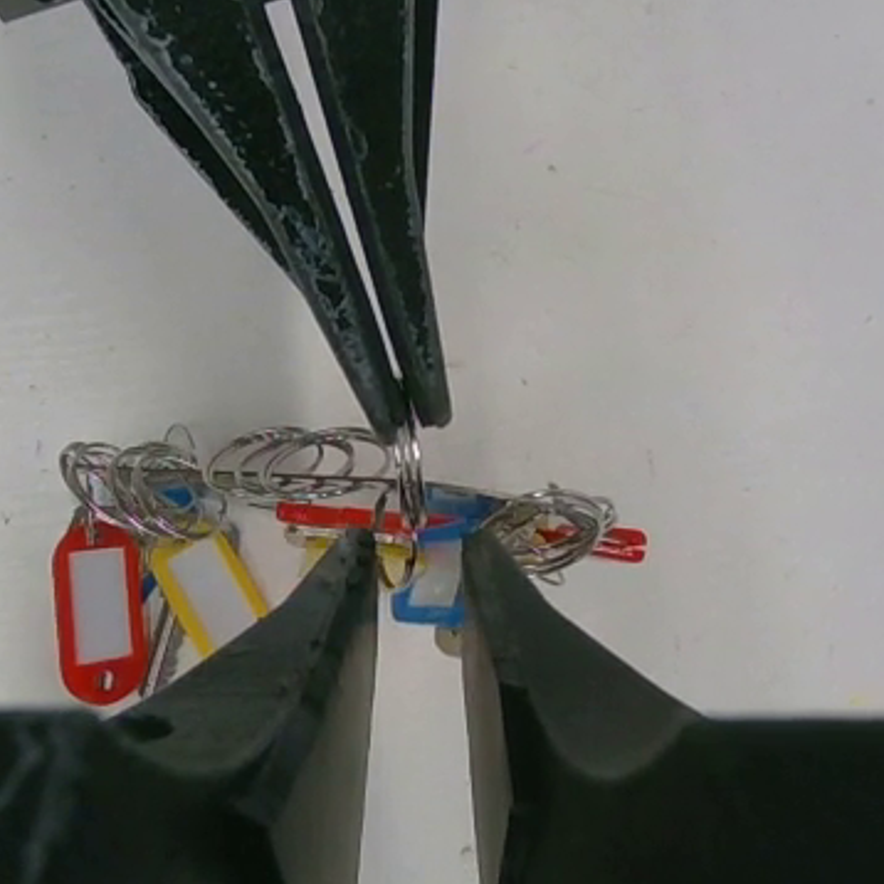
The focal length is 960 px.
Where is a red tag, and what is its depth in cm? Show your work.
Position in the image: (97, 554)
Endpoints: (57, 614), (141, 609)
Size in the image = sqrt((141 - 57)^2 + (614 - 609)^2) = 84 px
Actual size ≈ 2.2 cm
Distance = focal length * actual size / size in the image = 960 * 2.2 / 84 = 25.1 cm
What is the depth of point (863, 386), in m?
0.352
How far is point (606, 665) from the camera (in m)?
0.093
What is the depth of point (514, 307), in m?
0.318
